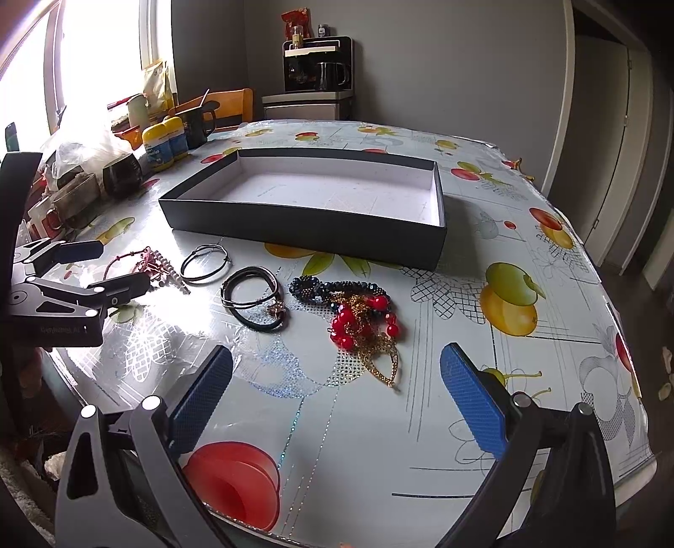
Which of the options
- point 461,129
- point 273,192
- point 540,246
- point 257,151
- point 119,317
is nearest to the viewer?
point 119,317

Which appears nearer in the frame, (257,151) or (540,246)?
(540,246)

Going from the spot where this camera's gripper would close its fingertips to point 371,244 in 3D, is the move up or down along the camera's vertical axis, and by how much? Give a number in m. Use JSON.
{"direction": "up", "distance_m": 0.061}

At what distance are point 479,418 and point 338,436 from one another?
0.072 m

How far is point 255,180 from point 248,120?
1.994 ft

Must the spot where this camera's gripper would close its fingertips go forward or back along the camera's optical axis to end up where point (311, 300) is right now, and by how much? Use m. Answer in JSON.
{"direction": "forward", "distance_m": 0.052}

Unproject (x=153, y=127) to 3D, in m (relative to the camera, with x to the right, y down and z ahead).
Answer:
(-0.395, -0.326, 0.393)

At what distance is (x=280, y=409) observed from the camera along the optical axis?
0.405ft

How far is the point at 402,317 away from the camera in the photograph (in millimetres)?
168

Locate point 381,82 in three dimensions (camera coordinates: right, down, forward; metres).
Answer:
(0.264, -1.079, 1.128)

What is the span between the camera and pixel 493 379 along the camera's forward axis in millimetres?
74

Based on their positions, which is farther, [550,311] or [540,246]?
[540,246]

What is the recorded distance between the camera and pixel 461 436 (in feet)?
0.348

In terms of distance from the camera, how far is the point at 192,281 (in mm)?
196

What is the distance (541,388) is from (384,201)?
0.241 metres

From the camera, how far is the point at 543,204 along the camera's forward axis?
30.8 cm

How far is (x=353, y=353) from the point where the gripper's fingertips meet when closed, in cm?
2.4

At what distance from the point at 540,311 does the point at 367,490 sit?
184 millimetres

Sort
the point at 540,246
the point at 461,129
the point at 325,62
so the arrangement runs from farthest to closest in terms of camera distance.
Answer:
the point at 461,129 > the point at 325,62 > the point at 540,246

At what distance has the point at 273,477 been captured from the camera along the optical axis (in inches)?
3.69

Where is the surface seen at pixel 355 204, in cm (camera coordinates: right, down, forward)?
(2.3, -7.8, 27.2)

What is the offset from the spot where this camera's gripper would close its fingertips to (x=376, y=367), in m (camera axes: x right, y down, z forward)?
(0.023, 0.016, 0.012)

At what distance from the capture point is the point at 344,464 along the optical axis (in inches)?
3.99

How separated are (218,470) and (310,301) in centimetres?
12.5

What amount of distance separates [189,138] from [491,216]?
0.708 metres

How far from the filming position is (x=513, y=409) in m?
0.058
